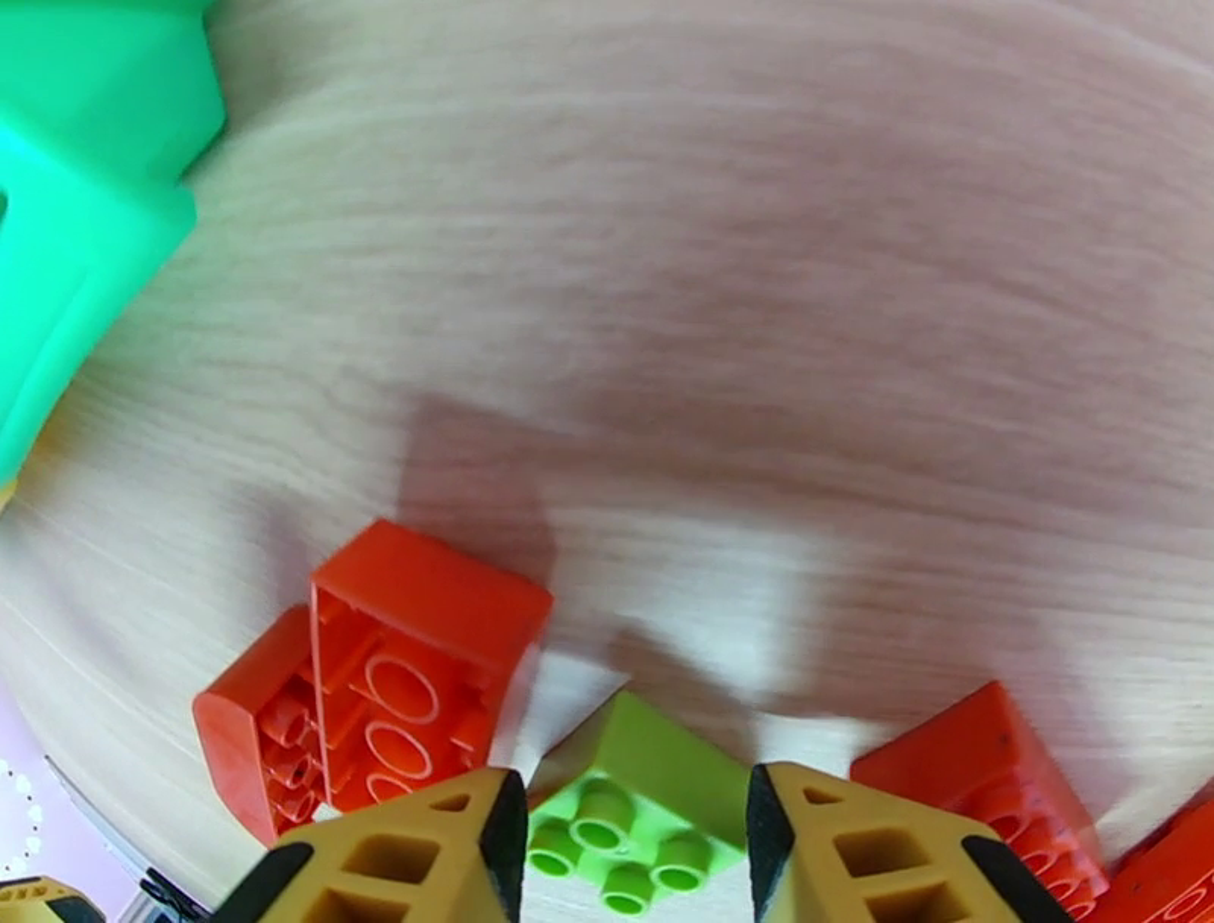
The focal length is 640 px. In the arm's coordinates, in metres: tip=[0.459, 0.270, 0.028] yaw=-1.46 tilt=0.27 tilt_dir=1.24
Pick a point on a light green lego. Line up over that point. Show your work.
Light green lego: at (638, 805)
Going straight down, the gripper lands at: (642, 795)
Gap right in the picture ≈ 0.000 m
Gap up in the picture ≈ -0.001 m
Picture right, in the arm's axes = (cos(yaw), sin(yaw)) = (cos(-1.46), sin(-1.46)) = (0.111, -0.994)
Picture up, in the arm's axes = (-sin(yaw), cos(yaw)) = (0.994, 0.111)
Move = gap right * picture right + gap up * picture up = 0.000 * (0.111, -0.994) + (-0.001) * (0.994, 0.111) = (-0.001, 0.000) m
Goal = tip + move = (0.459, 0.270) + (-0.001, 0.000) = (0.458, 0.270) m
Length of the move = sqrt((-0.001)^2 + 0.000^2) = 0.001 m
Lined up to begin with (within 0.02 m)? 0.001 < 0.02, so yes
